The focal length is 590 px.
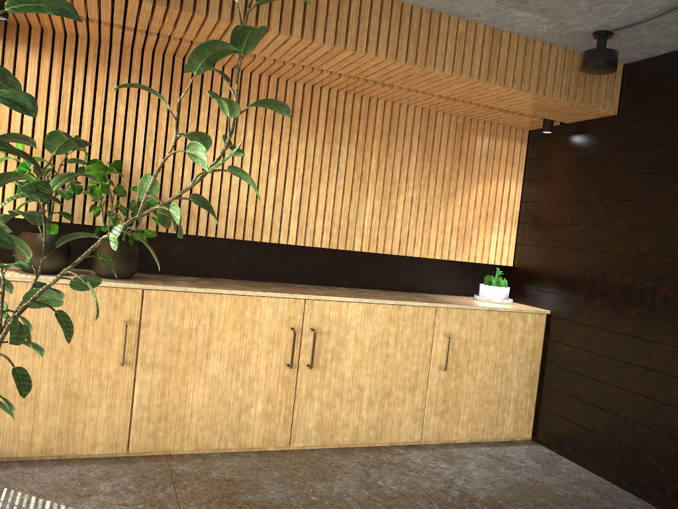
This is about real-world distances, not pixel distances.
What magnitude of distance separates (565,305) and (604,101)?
1.83 meters

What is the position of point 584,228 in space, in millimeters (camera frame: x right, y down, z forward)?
(2216, -230, 5305)

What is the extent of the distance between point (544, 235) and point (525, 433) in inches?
75.6

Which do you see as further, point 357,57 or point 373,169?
point 373,169

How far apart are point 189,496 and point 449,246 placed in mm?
3379

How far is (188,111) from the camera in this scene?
5.02m

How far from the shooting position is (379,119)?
5.47 meters

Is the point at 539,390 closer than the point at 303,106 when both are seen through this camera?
No

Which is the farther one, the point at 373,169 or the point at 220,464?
the point at 373,169

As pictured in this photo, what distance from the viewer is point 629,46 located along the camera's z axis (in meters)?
4.63

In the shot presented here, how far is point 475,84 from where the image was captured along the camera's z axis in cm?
461

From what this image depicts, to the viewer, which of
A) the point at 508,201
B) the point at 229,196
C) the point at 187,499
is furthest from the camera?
the point at 508,201

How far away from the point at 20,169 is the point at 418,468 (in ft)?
12.1

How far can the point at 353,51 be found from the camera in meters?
4.12

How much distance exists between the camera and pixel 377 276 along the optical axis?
5811 millimetres

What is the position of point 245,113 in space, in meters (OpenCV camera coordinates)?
(-0.79, -1.21, 5.01)

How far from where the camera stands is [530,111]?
17.4ft

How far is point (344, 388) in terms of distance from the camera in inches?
192

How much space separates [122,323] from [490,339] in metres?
3.19

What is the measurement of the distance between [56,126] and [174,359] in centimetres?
209

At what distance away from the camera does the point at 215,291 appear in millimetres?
4403

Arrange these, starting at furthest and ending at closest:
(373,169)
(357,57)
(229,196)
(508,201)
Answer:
1. (508,201)
2. (373,169)
3. (229,196)
4. (357,57)

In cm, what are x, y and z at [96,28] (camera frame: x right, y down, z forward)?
(-174, -163, 423)
